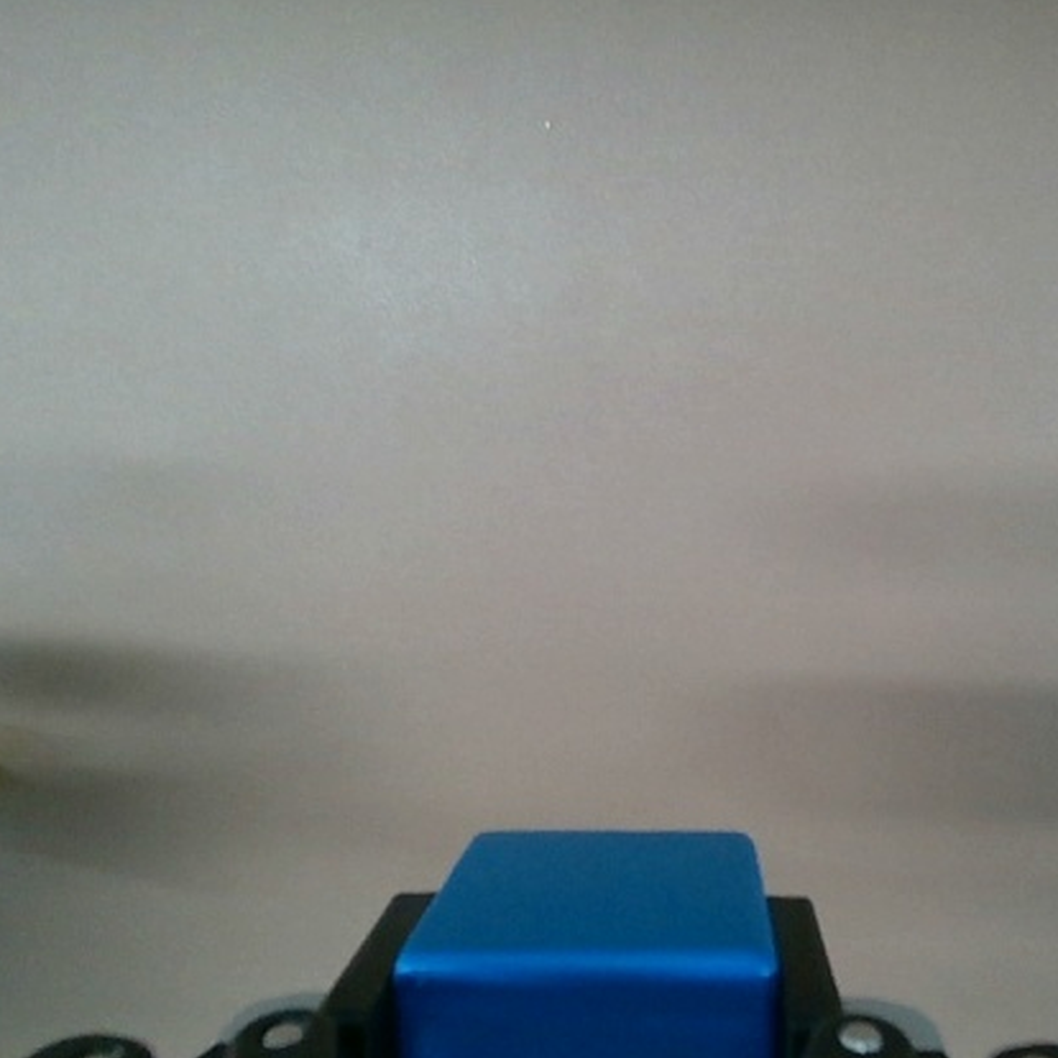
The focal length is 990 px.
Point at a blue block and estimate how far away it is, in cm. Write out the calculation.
Pixel: (581, 1038)
Edge pixels: (399, 1015), (778, 1015)
Apparent span = 778 - 399 = 379 px
Physical span ≈ 4.8 cm
Depth = focal length × physical span / apparent span = 990 × 4.8 / 379 = 12.5 cm
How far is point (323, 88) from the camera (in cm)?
36.0
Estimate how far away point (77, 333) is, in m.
0.392
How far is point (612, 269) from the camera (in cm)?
36.3
